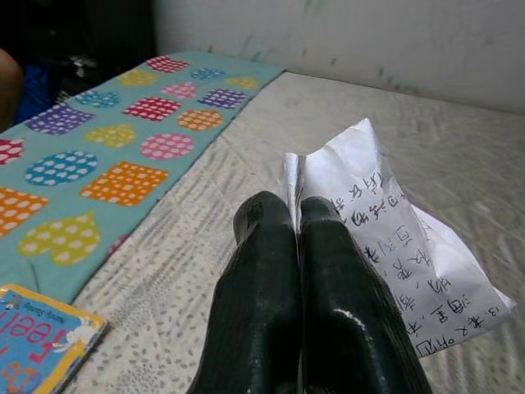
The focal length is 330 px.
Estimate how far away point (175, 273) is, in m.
0.509
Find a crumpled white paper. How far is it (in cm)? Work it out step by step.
Pixel: (386, 239)
Opposite edges: (314, 152), (464, 339)
Apparent size = sqrt((464 - 314)^2 + (339 - 152)^2) = 240 px
Actual size: about 7.5 cm
Depth = focal length * actual size / apparent size = 330 * 7.5 / 240 = 10.3 cm
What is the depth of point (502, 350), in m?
0.447
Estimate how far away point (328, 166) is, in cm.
11.5
